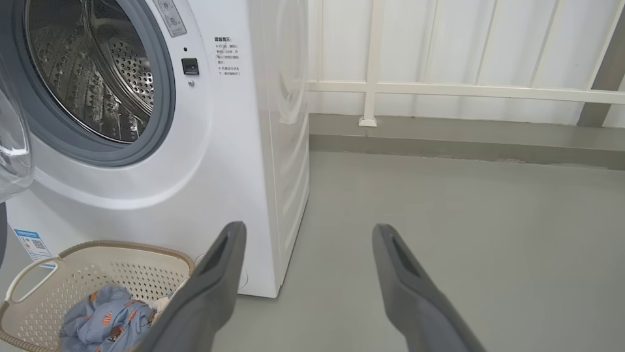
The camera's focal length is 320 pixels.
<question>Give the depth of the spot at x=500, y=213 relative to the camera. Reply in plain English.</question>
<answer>The camera is separated from the spot at x=500, y=213 by 0.841m.</answer>
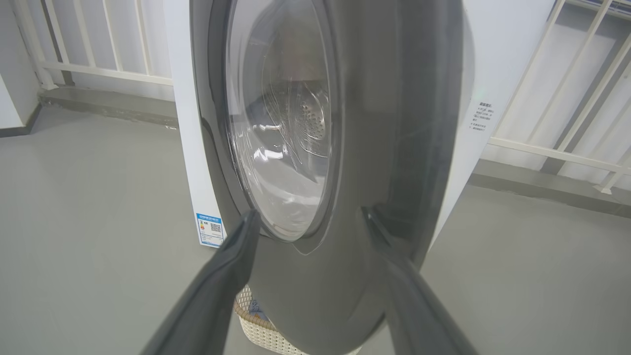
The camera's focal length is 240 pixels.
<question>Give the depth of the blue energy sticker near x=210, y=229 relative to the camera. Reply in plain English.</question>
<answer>The camera is separated from the blue energy sticker near x=210, y=229 by 0.599m.</answer>
